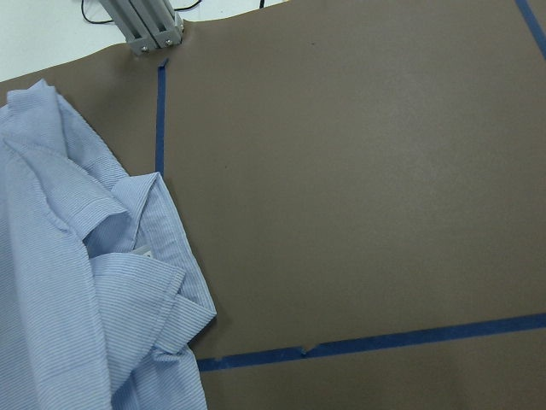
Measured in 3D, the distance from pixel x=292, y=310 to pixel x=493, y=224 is 17.9cm.
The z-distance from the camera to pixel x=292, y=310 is 33.0cm.
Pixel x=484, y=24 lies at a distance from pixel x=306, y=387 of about 38.8cm.
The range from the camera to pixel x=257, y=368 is 31.8cm.
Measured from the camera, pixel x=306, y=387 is 30.4cm away.
